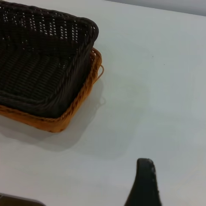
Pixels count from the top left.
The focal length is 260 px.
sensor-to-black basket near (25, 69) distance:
58.8 centimetres.
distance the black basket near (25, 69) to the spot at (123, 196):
34.2 centimetres.
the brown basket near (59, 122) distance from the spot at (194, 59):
38.2 centimetres.
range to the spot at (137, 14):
73.5 centimetres.
